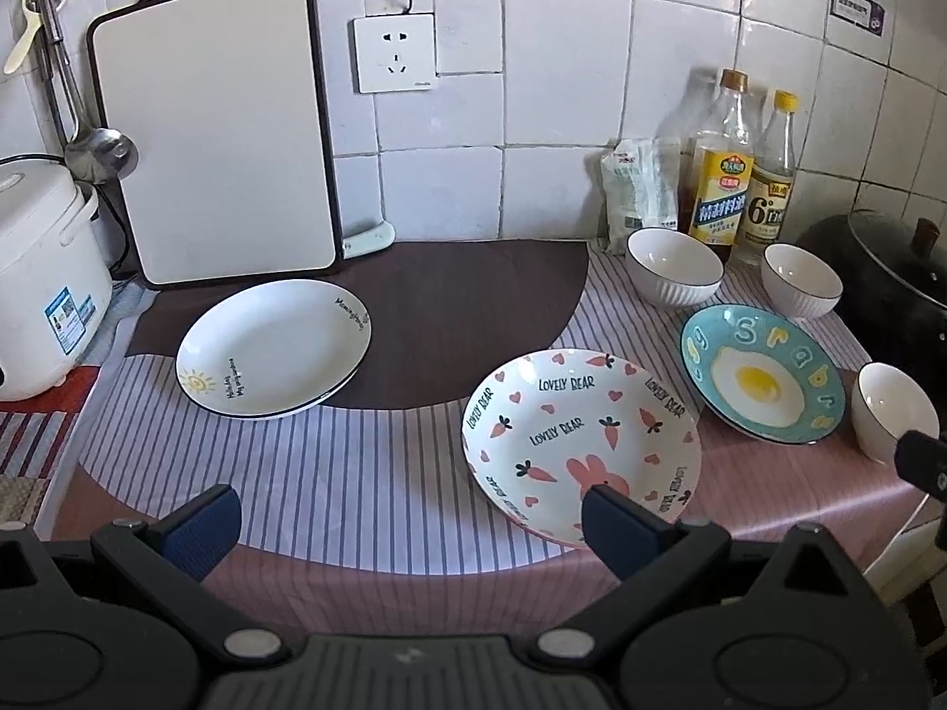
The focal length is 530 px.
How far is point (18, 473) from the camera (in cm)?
43.9
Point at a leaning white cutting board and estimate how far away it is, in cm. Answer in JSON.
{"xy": [215, 131], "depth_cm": 52.8}
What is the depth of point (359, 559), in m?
0.373
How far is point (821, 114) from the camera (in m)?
0.507
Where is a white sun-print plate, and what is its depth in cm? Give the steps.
Location: (271, 348)
Edge pixels: (175, 373), (371, 326)
Apparent span = √((371 − 175)² + (373 − 326)²) = 202 px
True span ≈ 20.0 cm
Depth = focal length × true span / apparent span = 530 × 20.0 / 202 = 52.5 cm
